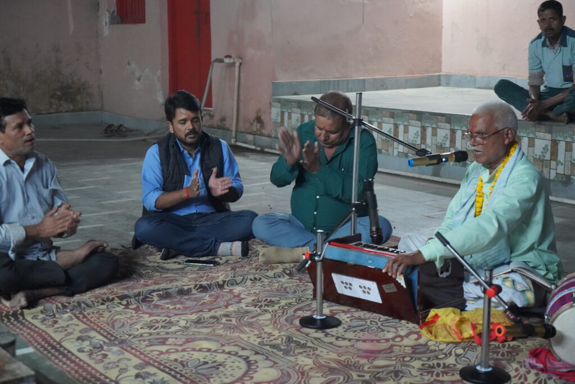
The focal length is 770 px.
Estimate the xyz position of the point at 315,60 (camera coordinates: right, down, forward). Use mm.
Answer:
(335, -1550, 9117)

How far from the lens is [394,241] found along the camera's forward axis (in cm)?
491

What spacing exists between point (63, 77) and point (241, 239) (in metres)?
7.87

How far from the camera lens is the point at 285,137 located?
4047 millimetres

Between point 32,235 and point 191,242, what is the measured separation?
1038 mm

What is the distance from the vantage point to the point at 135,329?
11.3ft

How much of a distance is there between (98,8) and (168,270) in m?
8.37

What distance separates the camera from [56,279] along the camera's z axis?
379 centimetres

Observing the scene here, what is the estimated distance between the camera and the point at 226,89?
30.8 ft

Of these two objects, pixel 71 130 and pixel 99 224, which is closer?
pixel 99 224

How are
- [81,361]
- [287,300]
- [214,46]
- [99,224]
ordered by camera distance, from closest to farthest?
[81,361] → [287,300] → [99,224] → [214,46]

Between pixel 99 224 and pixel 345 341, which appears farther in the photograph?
pixel 99 224

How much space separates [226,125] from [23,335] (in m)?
6.32

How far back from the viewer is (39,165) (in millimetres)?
3898

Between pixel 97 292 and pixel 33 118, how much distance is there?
26.7ft

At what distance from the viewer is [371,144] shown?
4215mm

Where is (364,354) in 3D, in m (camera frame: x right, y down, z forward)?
(0.31, 0.66, 3.14)

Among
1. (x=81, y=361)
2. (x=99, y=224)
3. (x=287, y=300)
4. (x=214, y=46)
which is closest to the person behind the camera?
(x=81, y=361)

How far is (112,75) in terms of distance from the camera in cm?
1172

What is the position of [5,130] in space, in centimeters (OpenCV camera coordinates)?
(-135, -29, 369)

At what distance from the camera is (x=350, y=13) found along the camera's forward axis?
9.28 m

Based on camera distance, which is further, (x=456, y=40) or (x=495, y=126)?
(x=456, y=40)

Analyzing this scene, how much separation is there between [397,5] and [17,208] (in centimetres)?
703
